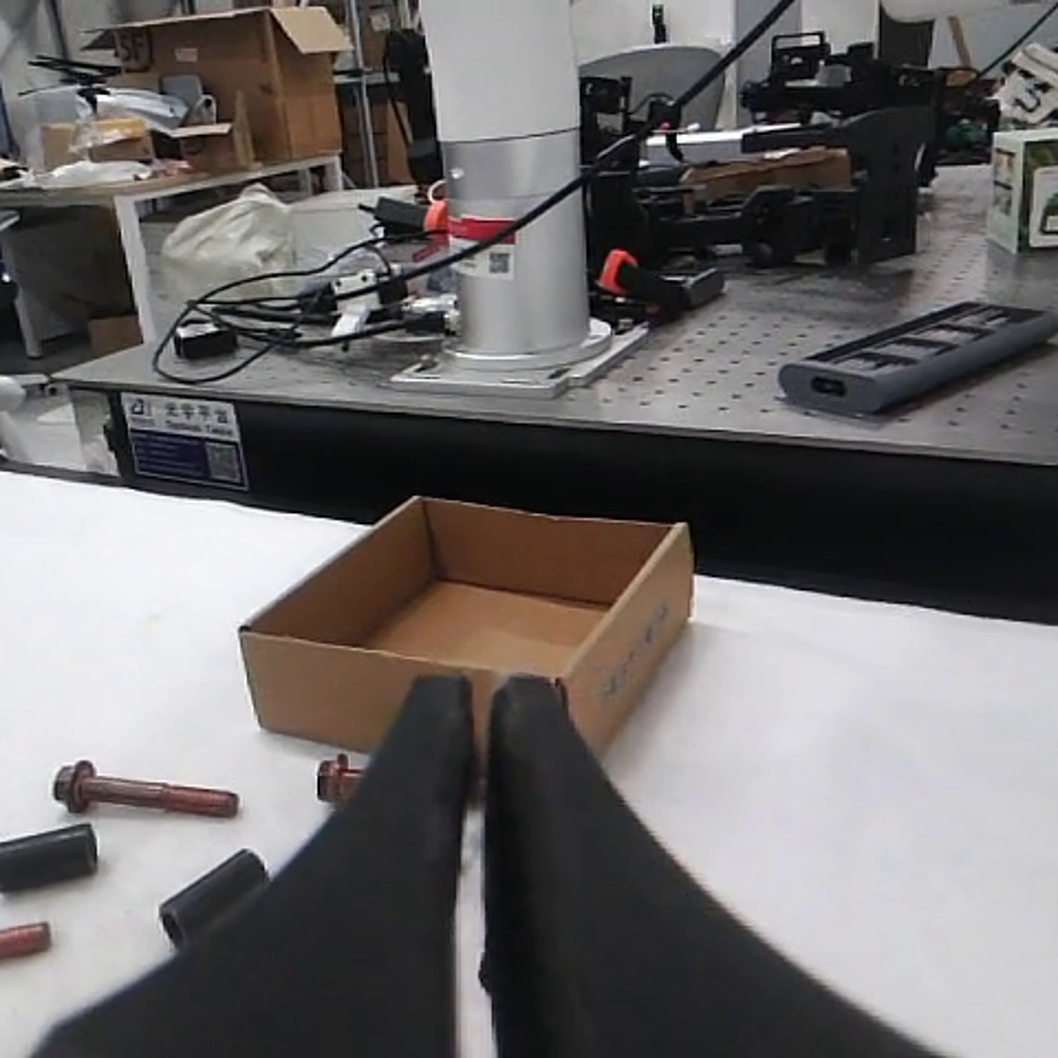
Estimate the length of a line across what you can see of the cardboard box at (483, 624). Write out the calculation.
Physical size ≈ 20.1 cm
Edges: (247, 624), (684, 624)
Size in pixels = 684 - 247 = 437 px
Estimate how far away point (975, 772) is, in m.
0.400
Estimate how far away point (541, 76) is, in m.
0.681
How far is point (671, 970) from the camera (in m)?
0.068
